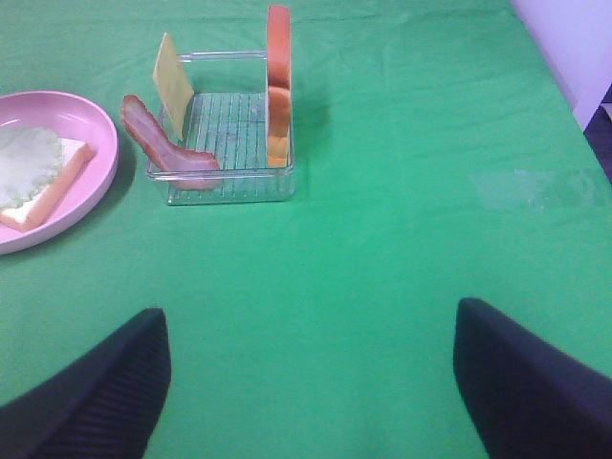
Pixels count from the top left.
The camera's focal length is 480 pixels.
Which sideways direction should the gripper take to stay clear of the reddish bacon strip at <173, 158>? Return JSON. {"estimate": "right"}
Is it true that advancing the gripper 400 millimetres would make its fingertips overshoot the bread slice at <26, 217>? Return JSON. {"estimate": true}
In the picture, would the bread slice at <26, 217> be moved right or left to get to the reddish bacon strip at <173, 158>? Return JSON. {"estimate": "right"}
